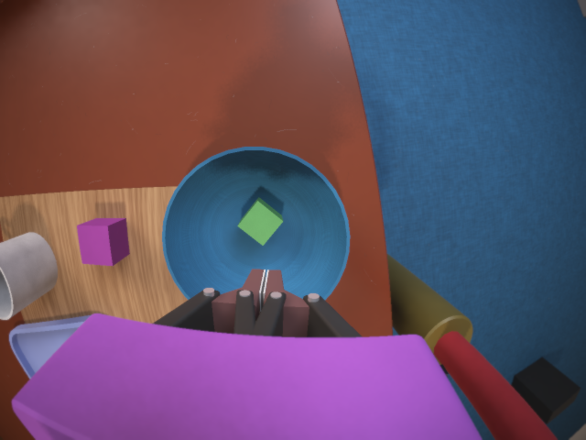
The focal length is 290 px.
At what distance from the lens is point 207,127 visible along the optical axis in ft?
0.863

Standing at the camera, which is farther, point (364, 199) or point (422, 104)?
point (422, 104)

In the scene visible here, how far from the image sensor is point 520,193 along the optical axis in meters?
0.984

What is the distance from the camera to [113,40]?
23.1 cm

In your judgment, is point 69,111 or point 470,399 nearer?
point 470,399

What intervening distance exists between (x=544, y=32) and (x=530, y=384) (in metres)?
2.000

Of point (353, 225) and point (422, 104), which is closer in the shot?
point (353, 225)

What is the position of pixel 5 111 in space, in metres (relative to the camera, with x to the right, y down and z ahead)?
(-0.392, -0.148, 0.225)

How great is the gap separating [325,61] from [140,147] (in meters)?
0.209

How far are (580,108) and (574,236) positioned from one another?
74.6 centimetres

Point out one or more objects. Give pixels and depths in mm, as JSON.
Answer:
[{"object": "mug", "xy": [25, 272], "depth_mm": 213}, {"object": "cube", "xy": [260, 221], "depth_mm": 251}, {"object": "bowl", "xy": [231, 252], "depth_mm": 284}]

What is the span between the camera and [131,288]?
28.6cm

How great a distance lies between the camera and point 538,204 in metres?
1.007

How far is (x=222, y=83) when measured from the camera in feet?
0.839

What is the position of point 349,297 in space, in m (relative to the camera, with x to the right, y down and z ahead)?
(0.064, 0.088, 0.311)

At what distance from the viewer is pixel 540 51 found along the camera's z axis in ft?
2.827

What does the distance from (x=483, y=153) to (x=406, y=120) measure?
1.240 ft

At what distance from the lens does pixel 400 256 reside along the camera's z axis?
0.979m
